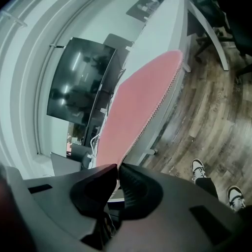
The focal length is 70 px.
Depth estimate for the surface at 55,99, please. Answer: 15.4 inches
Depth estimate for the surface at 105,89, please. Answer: 22.3 inches
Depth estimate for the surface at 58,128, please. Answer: 32.7 inches
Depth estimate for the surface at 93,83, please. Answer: 17.5 inches
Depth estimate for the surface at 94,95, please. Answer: 18.8 inches
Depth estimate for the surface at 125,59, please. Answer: 21.1 inches
